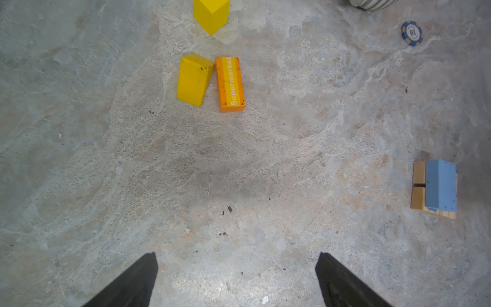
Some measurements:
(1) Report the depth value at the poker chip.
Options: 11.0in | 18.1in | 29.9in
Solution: 11.0in
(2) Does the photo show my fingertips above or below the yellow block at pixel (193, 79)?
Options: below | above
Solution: below
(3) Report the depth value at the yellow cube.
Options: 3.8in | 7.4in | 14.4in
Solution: 7.4in
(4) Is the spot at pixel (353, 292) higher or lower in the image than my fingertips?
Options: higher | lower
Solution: lower
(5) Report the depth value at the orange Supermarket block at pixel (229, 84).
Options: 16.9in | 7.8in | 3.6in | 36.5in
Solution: 7.8in
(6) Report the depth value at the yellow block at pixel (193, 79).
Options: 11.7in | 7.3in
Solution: 7.3in
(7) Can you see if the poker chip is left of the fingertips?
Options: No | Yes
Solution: No
